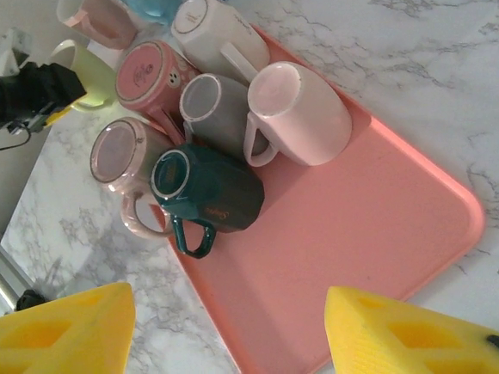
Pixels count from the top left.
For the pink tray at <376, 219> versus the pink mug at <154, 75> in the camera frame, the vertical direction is down.
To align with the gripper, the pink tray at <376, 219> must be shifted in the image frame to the left.
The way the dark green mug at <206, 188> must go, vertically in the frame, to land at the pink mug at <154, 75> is up.
